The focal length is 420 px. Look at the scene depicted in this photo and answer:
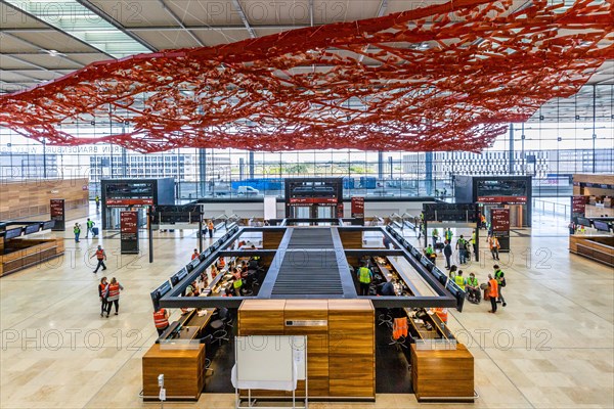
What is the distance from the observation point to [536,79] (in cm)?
670

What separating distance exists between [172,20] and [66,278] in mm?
10039

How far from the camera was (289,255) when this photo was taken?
412 inches

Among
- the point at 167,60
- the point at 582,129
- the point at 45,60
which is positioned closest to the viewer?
the point at 167,60

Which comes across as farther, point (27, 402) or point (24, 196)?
point (24, 196)

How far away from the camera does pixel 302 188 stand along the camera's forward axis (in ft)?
79.8

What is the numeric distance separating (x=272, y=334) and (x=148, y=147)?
12668 millimetres

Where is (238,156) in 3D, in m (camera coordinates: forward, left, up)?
(33.50, 5.47, 3.83)

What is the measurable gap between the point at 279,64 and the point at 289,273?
16.1 ft

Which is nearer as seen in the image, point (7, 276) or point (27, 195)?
point (7, 276)

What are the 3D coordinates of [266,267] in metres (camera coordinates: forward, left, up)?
(15.72, 1.52, -2.37)

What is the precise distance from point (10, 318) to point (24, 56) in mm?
9153

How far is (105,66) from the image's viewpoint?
489 centimetres

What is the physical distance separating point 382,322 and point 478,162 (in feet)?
93.6

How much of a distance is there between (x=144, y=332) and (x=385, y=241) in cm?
844

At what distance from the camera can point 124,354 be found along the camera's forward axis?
337 inches

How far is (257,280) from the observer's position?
14109 millimetres

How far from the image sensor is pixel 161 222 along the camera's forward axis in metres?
18.3

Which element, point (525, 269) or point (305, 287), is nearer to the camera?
point (305, 287)

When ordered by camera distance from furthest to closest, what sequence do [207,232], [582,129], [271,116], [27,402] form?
[582,129] > [207,232] > [271,116] > [27,402]

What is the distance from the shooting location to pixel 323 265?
9.42 metres

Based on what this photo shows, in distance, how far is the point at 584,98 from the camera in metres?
30.5

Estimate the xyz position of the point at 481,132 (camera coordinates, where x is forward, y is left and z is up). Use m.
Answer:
(17.64, -7.39, 3.05)
